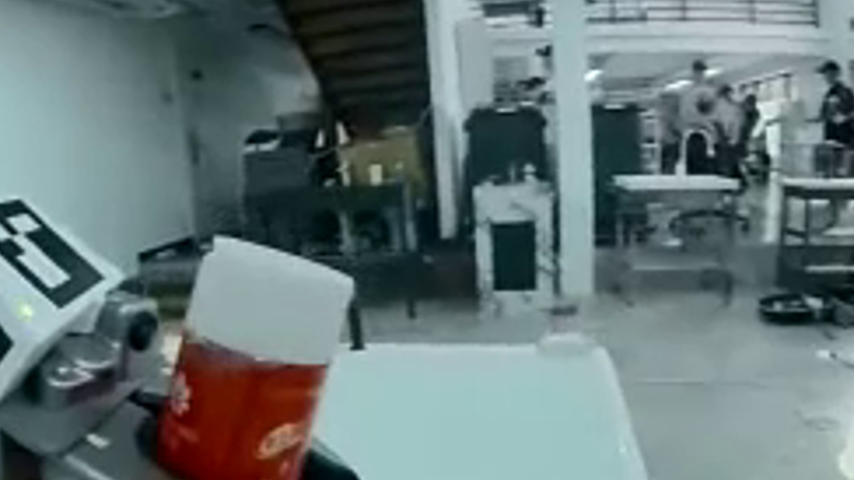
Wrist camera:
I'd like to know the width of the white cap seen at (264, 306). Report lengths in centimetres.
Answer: 3.4 centimetres
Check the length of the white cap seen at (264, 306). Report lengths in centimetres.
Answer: 4.9 centimetres
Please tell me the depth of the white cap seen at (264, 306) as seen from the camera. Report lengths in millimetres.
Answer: 168 millimetres
